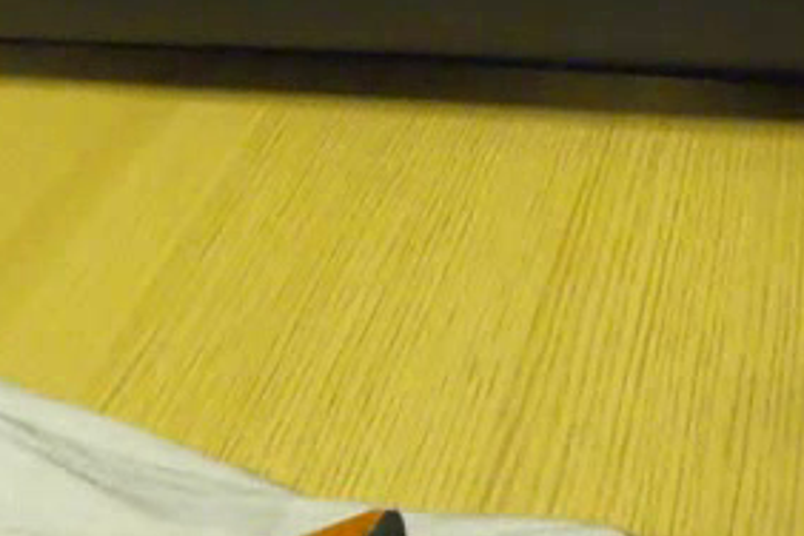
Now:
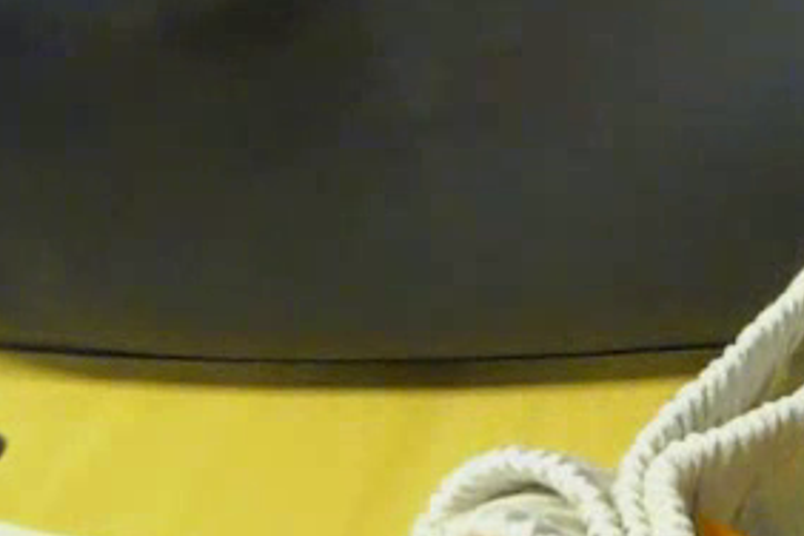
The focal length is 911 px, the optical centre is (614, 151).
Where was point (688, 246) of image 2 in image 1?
out of view
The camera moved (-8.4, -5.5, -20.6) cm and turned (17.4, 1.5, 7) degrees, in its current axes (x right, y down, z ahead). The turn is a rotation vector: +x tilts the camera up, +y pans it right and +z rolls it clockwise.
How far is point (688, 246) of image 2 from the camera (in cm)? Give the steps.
Match in image 1: out of view, so can't triangulate
Depth by eye ≈ 45.7 cm
